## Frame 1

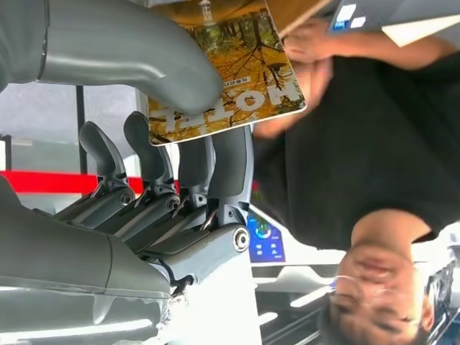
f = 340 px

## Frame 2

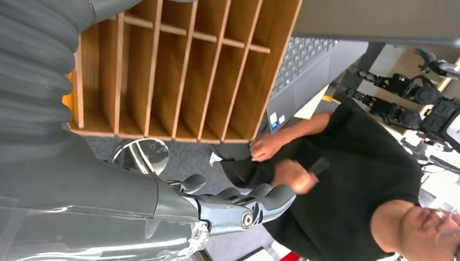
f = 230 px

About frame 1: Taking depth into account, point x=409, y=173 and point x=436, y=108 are 5 in apart.
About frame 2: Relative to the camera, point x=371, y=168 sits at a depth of 26 in.
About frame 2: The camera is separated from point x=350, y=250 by 24 in.
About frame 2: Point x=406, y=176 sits 24 in from the camera.
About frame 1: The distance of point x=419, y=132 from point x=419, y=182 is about 4 in.
